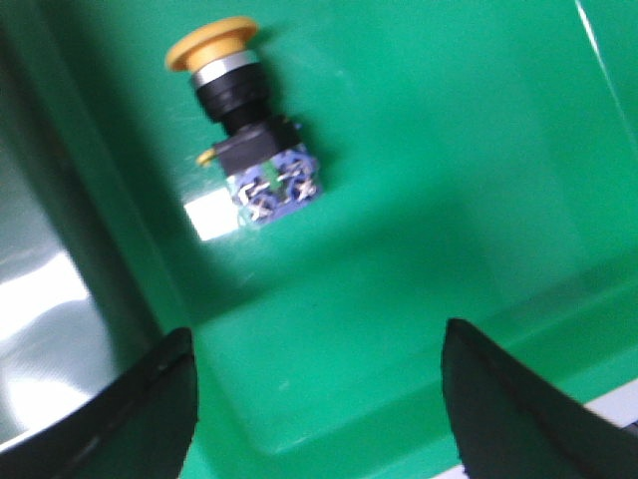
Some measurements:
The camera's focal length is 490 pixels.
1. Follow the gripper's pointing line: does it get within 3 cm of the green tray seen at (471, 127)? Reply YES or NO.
NO
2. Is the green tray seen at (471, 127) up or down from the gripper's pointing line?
up
